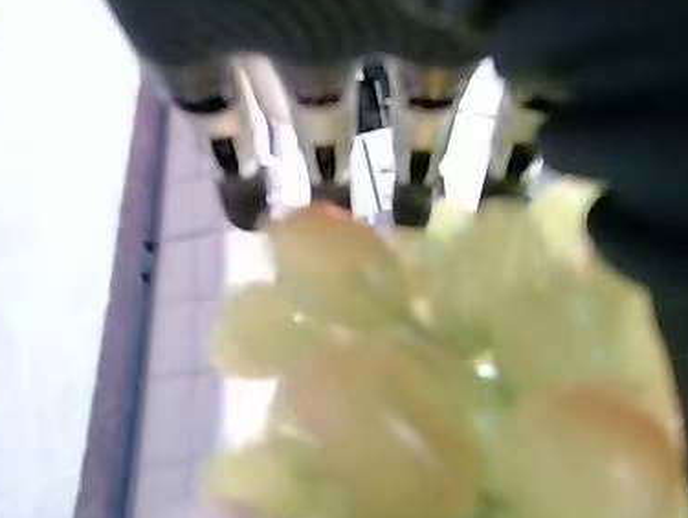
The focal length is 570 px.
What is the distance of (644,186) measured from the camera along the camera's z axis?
52 millimetres

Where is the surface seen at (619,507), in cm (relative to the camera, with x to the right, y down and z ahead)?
(3.8, 3.4, 7.4)

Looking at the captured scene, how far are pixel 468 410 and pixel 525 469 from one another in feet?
0.046

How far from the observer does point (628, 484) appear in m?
0.070

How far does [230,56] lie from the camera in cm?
8.2

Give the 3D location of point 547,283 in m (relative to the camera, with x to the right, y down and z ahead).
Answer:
(0.041, 0.005, 0.114)

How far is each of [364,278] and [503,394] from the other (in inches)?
1.43

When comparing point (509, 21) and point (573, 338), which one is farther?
point (573, 338)

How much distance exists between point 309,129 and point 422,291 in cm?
4.7

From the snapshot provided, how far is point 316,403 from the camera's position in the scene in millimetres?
111

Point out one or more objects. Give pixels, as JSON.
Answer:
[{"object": "grapes", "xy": [468, 495]}]

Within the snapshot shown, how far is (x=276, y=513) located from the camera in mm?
107

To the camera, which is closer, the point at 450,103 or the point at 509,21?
the point at 509,21

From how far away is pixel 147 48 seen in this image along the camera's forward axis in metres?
0.080

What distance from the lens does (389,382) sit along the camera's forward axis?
0.101 meters

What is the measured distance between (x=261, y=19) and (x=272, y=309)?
0.061 meters

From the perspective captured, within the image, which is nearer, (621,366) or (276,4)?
(276,4)

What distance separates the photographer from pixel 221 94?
0.397ft
